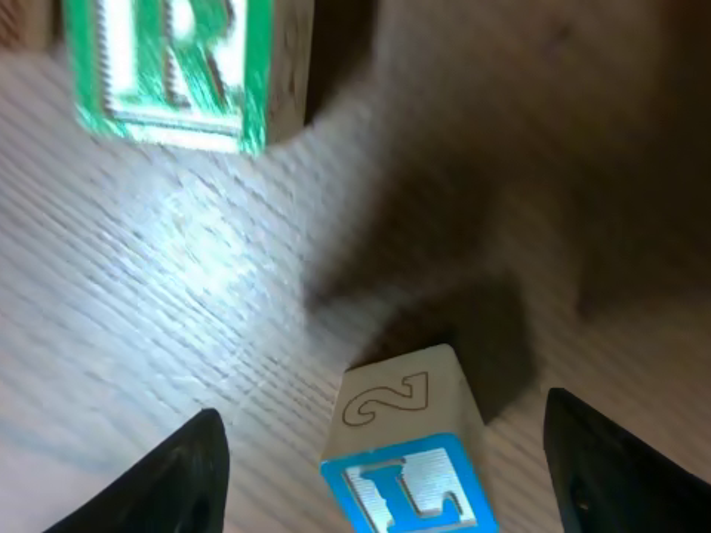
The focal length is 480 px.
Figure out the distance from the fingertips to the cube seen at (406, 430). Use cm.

0.8 centimeters

